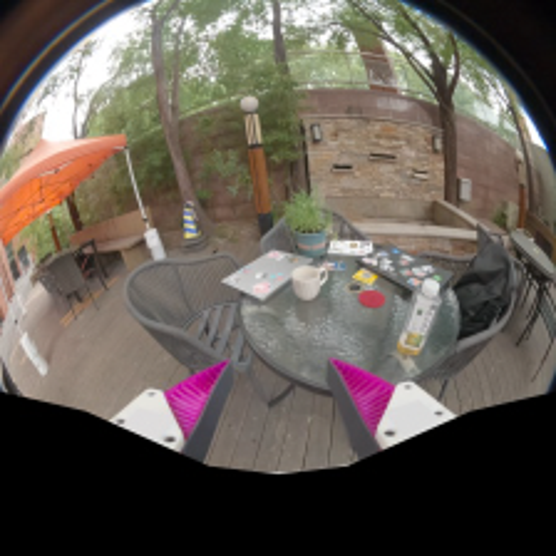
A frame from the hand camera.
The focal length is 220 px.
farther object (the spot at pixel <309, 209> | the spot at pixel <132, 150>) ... spot at pixel <132, 150>
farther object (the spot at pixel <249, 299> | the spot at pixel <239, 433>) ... spot at pixel <239, 433>
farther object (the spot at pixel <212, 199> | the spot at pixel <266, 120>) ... spot at pixel <212, 199>
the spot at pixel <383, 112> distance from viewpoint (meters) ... 2.44
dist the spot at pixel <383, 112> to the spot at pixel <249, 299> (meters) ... 3.73
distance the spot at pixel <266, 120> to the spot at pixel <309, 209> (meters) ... 2.42
